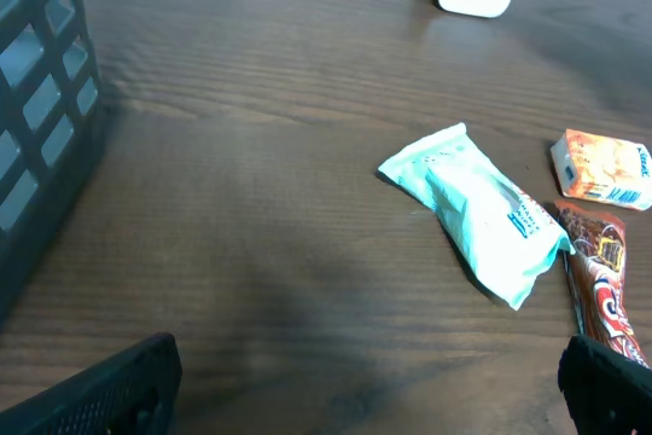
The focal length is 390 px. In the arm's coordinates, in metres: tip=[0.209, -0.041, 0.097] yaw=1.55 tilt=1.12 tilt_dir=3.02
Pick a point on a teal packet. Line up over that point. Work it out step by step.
Teal packet: pixel (507, 235)
Going straight down, the gripper lands at: (317, 431)
Error right in the image: about 0.100 m
Error up in the image: about 0.100 m
Image right, in the arm's axes = (cos(yaw), sin(yaw)) = (cos(1.55), sin(1.55)) = (0.021, 1.000)
Image up, in the arm's axes = (-sin(yaw), cos(yaw)) = (-1.000, 0.021)
Move = error right * image right + error up * image up = 0.100 * (0.021, 1.000) + 0.100 * (-1.000, 0.021) = (-0.098, 0.102) m
Goal = tip + move = (0.209, -0.041) + (-0.098, 0.102) = (0.111, 0.061) m
Distance to move = sqrt((-0.098)^2 + 0.102^2) = 0.141 m
Lined up to begin with (within 0.02 m)? 0.141 >= 0.02, so no
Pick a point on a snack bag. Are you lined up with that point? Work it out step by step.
Snack bag: pixel (604, 164)
Going straight down, the gripper lands at: (317, 431)
Error right in the image: about 0.199 m
Error up in the image: about 0.180 m
Image right, in the arm's axes = (cos(yaw), sin(yaw)) = (cos(1.55), sin(1.55)) = (0.021, 1.000)
Image up, in the arm's axes = (-sin(yaw), cos(yaw)) = (-1.000, 0.021)
Move = error right * image right + error up * image up = 0.199 * (0.021, 1.000) + 0.180 * (-1.000, 0.021) = (-0.176, 0.203) m
Goal = tip + move = (0.209, -0.041) + (-0.176, 0.203) = (0.033, 0.162) m
Distance to move = sqrt((-0.176)^2 + 0.203^2) = 0.269 m
Lined up (within 0.02 m)? 0.269 >= 0.02, so no
